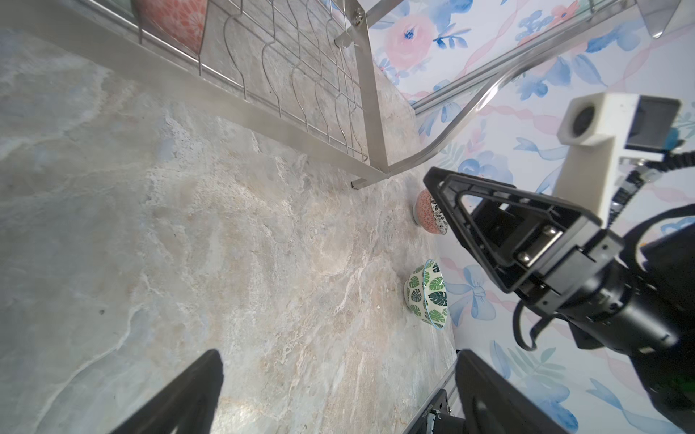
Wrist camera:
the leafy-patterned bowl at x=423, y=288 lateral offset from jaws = right by 0.147 metres
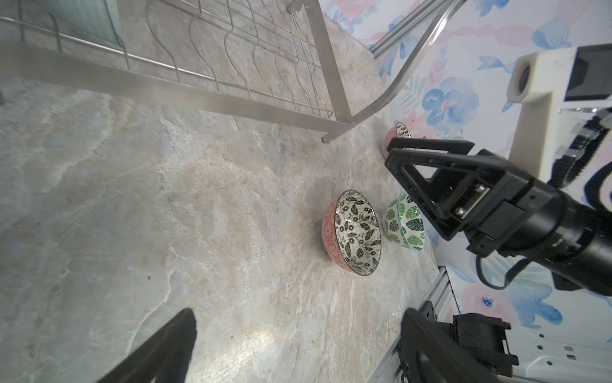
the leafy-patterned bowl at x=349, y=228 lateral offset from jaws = right by 0.087 metres
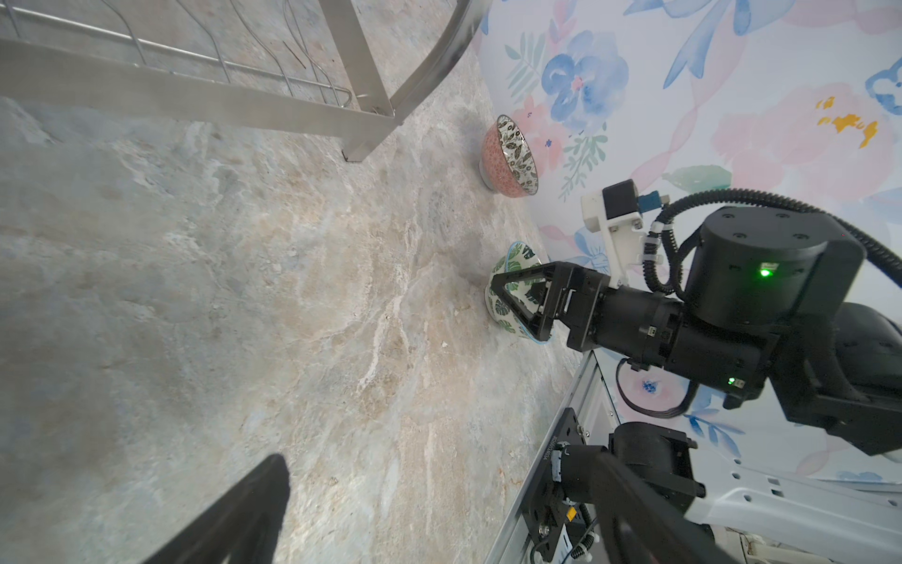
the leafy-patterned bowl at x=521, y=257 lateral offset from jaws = right by 0.107 metres
